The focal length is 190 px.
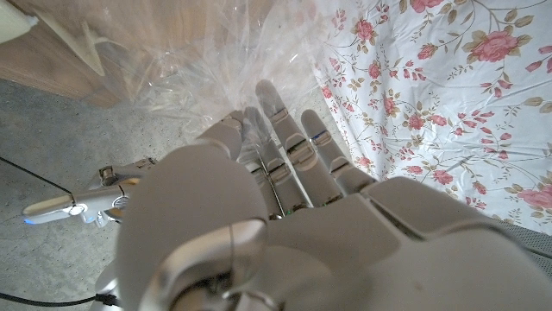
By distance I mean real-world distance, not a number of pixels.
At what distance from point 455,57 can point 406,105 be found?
0.178m

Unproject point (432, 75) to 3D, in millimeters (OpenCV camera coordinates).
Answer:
(440, -212, 524)

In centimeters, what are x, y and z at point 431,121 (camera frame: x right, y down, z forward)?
(49.4, -11.0, 59.0)

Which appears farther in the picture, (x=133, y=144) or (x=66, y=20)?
(x=133, y=144)

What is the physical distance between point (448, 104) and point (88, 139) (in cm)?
112.7

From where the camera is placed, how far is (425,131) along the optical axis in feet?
2.044

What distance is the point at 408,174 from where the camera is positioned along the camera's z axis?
2.622 ft

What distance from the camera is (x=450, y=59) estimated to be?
47.5 centimetres

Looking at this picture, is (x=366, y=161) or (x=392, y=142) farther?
(x=366, y=161)

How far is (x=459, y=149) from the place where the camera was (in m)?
0.580

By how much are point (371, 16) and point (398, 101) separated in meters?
0.259

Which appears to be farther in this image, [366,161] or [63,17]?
[366,161]

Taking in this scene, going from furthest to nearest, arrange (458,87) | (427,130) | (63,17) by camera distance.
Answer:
(427,130) → (458,87) → (63,17)

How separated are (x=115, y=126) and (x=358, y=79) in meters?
0.918

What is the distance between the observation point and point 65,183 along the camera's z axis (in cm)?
64.2

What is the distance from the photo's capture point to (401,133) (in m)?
0.703

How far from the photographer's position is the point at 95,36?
11.63 inches

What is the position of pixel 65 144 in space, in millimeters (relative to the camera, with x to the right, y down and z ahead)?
(-679, -47, 632)

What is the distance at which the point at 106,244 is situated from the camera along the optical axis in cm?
71.7

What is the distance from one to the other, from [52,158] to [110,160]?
0.148m

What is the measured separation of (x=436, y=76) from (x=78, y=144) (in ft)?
3.666

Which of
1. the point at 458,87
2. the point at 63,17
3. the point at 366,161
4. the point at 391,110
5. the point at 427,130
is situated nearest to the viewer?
the point at 63,17

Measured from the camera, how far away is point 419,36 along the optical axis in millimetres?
503
